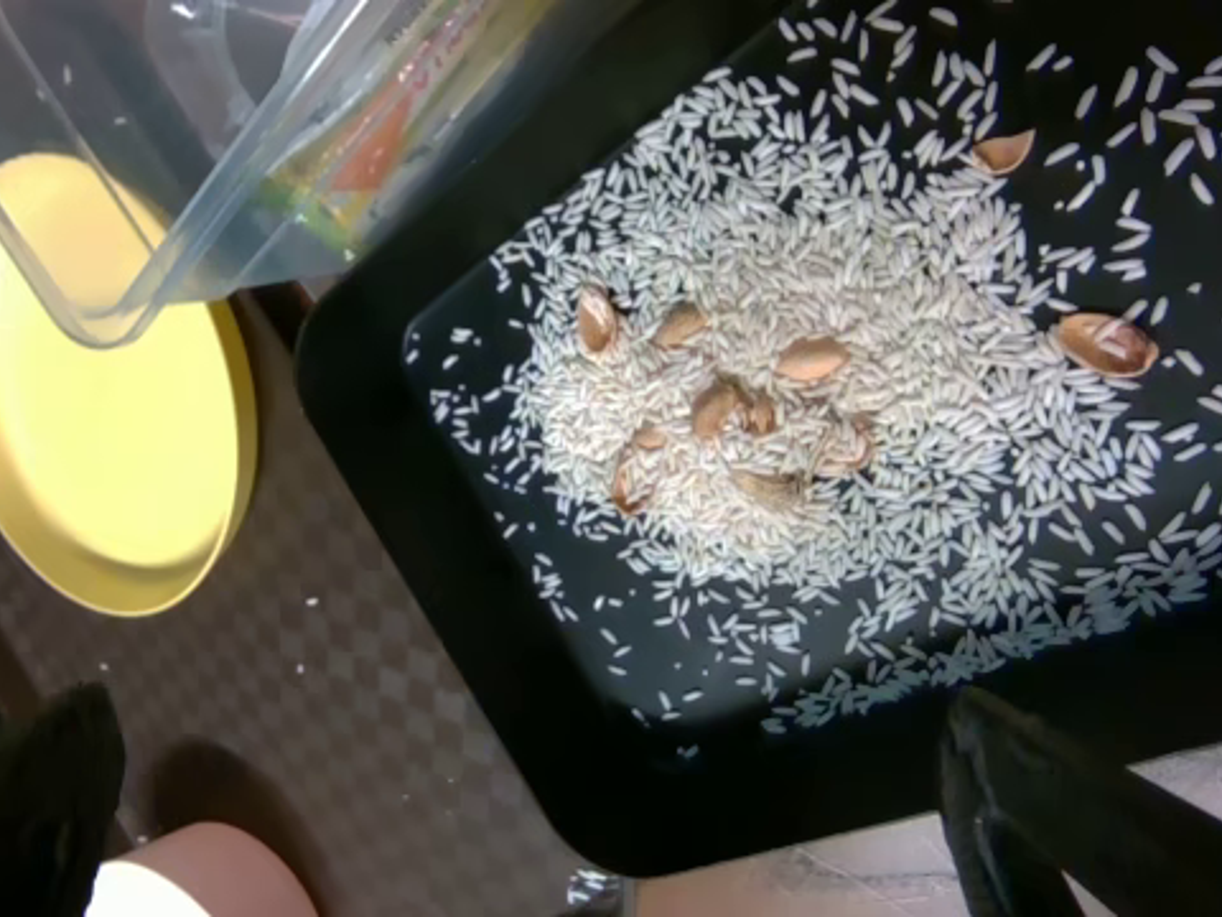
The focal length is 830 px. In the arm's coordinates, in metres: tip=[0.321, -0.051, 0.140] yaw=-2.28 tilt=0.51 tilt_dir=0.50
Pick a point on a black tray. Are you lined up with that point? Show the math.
Black tray: pixel (1213, 673)
Spot straight below the gripper: (771, 463)
Offset right in the picture: about 0.097 m
Offset up in the picture: about -0.032 m
Picture right, in the arm's axes = (cos(yaw), sin(yaw)) = (cos(-2.28), sin(-2.28)) = (-0.651, -0.759)
Picture up, in the arm's axes = (-sin(yaw), cos(yaw)) = (0.759, -0.651)
Move = offset right * picture right + offset up * picture up = 0.097 * (-0.651, -0.759) + (-0.032) * (0.759, -0.651) = (-0.087, -0.053) m
Goal = tip + move = (0.321, -0.051) + (-0.087, -0.053) = (0.234, -0.104) m
Distance to move = sqrt((-0.087)^2 + (-0.053)^2) = 0.102 m
Lined up (within 0.02 m)? 0.102 >= 0.02, so no
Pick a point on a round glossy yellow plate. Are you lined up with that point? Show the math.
Round glossy yellow plate: pixel (108, 434)
Spot straight below the gripper: (771, 463)
Offset right in the picture: about -0.275 m
Offset up in the picture: about -0.024 m (as if seen from straight overhead; perspective puts the point's pixel above the landing spot)
Picture right, in the arm's axes = (cos(yaw), sin(yaw)) = (cos(-2.28), sin(-2.28)) = (-0.651, -0.759)
Picture up, in the arm's axes = (-sin(yaw), cos(yaw)) = (0.759, -0.651)
Move = offset right * picture right + offset up * picture up = -0.275 * (-0.651, -0.759) + (-0.024) * (0.759, -0.651) = (0.161, 0.224) m
Goal = tip + move = (0.321, -0.051) + (0.161, 0.224) = (0.482, 0.173) m
Distance to move = sqrt(0.161^2 + 0.224^2) = 0.276 m
Lined up (within 0.02 m)? 0.276 >= 0.02, so no
